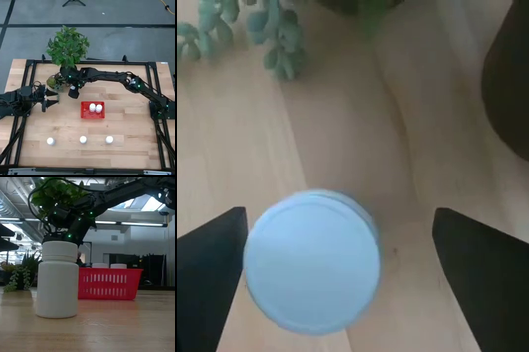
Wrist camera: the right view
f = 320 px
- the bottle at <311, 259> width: 0.030 m
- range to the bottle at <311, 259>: 0.067 m
